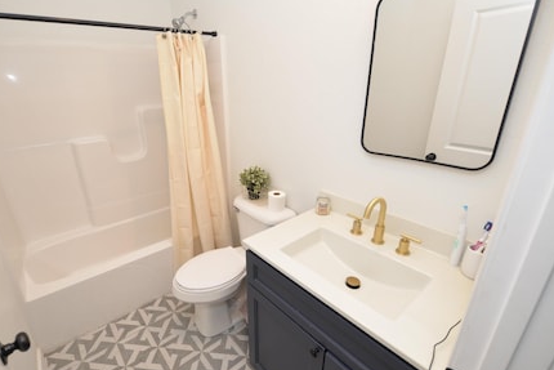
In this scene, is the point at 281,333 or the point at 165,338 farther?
the point at 165,338

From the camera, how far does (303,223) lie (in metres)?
1.35

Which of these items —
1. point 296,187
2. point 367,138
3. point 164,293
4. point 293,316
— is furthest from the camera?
point 164,293

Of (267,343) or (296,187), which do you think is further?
(296,187)

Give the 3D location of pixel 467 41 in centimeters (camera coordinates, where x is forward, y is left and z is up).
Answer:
(97, -60, 46)

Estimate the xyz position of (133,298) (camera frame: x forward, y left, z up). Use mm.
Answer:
(1768, 1039, -804)

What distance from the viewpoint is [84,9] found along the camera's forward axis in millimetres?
1681

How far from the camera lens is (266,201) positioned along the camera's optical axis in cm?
169

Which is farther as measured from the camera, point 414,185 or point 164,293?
point 164,293

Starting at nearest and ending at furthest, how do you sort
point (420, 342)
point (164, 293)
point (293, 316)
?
point (420, 342) → point (293, 316) → point (164, 293)

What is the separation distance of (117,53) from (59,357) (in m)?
2.08

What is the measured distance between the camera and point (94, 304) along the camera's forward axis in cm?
158

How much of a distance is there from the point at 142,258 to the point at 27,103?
1309 millimetres

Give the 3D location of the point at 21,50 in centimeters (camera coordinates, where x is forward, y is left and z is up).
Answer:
(151, 168, 87)

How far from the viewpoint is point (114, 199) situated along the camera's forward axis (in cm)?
207

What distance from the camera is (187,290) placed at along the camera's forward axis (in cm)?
141

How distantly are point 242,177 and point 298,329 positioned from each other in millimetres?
906

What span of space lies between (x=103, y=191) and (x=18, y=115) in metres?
0.75

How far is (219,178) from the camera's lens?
1.88 m

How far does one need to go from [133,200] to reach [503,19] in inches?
94.4

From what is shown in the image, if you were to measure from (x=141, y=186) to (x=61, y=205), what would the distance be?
23.8 inches

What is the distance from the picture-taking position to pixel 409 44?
3.53ft

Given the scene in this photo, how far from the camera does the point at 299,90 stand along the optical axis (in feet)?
4.65
